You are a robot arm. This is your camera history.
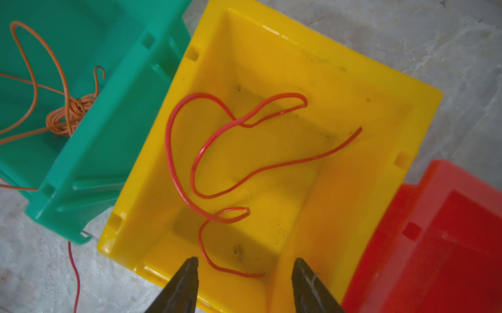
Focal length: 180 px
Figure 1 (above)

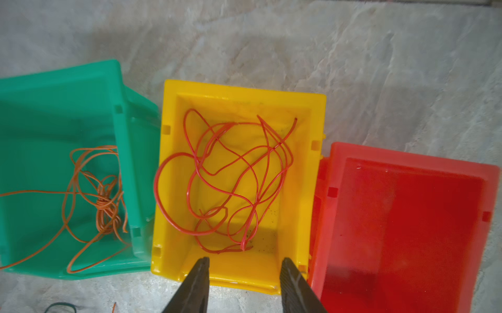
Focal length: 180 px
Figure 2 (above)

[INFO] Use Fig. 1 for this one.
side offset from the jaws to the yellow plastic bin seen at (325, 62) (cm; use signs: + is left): -4.1
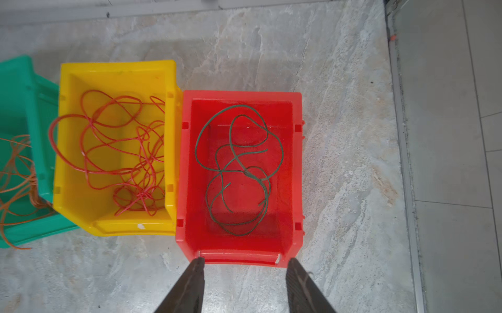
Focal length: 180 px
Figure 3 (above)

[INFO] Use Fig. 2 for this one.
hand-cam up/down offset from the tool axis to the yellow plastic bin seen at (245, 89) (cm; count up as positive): 7.7
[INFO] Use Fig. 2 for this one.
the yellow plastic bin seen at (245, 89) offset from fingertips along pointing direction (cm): 7.7
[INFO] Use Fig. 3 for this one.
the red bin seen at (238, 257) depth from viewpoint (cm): 20.8
